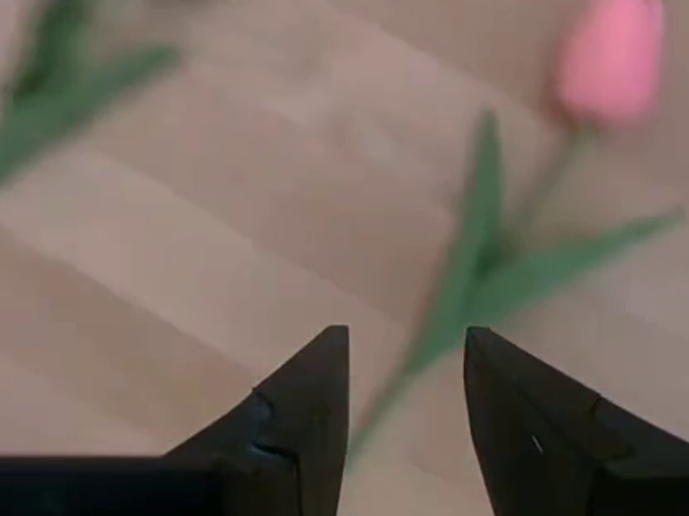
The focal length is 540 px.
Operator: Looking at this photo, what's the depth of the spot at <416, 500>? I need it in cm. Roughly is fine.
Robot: 21 cm
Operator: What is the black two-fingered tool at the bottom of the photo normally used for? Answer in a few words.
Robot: Gripping and picking up objects
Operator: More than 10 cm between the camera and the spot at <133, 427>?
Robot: yes
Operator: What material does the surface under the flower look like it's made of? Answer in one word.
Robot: Wood
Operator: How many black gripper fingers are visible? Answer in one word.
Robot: Two
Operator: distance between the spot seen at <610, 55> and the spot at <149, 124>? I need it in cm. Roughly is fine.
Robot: 17 cm
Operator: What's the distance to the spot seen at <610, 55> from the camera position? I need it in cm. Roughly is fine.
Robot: 17 cm
